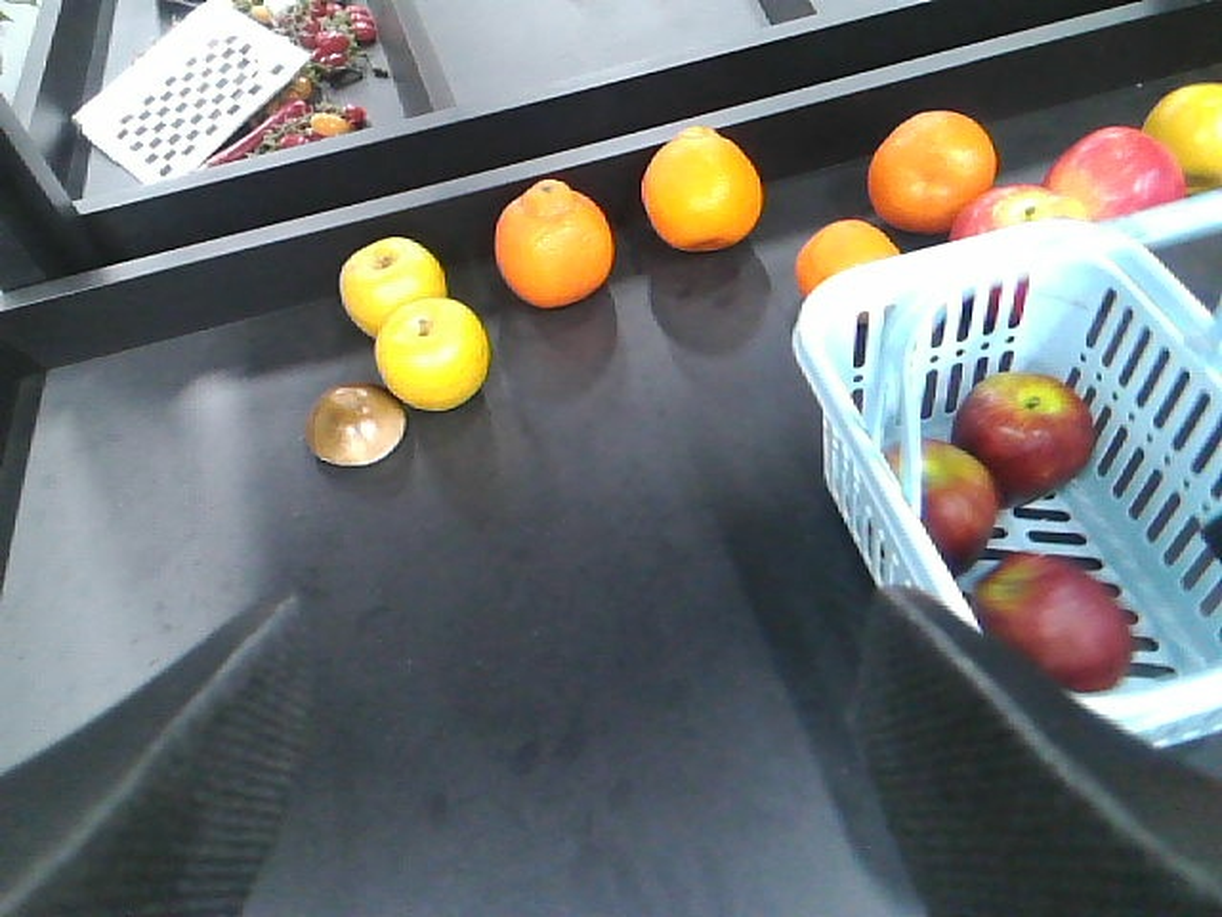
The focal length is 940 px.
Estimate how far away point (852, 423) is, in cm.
46.5
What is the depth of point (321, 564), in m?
0.627
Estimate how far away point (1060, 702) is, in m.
0.090
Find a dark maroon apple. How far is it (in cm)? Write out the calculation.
Position in the image: (1020, 421)
Edges: (983, 381), (1068, 479)
Apparent size = sqrt((1068 - 983)**2 + (479 - 381)**2) = 130 px
Physical size ~ 7.2 cm
Depth = focal length * physical size / apparent size = 940 * 7.2 / 130 = 52.1 cm
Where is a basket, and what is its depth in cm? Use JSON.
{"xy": [1072, 300], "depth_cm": 54.9}
